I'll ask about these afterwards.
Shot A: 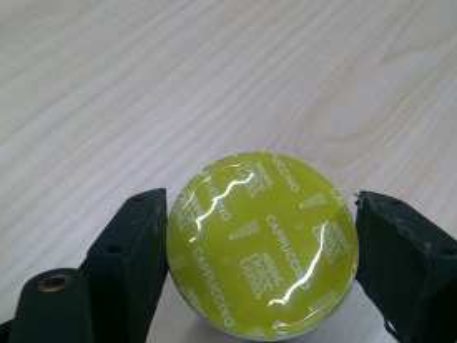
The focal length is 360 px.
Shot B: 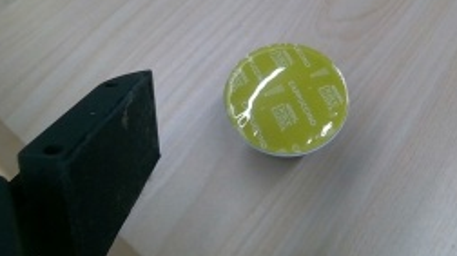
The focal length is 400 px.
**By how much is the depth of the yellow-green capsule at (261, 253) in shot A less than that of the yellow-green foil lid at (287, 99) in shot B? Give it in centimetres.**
8.5

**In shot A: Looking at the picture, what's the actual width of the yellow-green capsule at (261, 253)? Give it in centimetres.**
4.6

